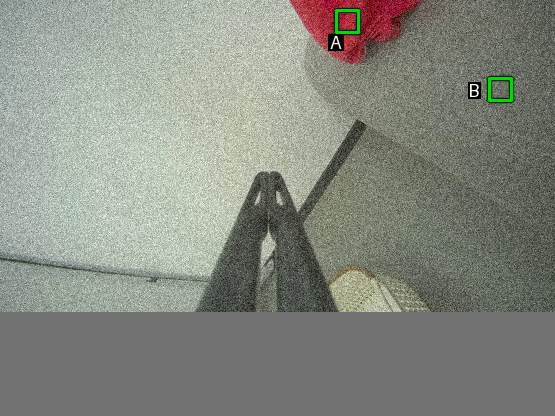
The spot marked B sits 13.3 centimetres from the camera.
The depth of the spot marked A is 20.2 centimetres.
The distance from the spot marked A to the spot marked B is 14.0 centimetres.
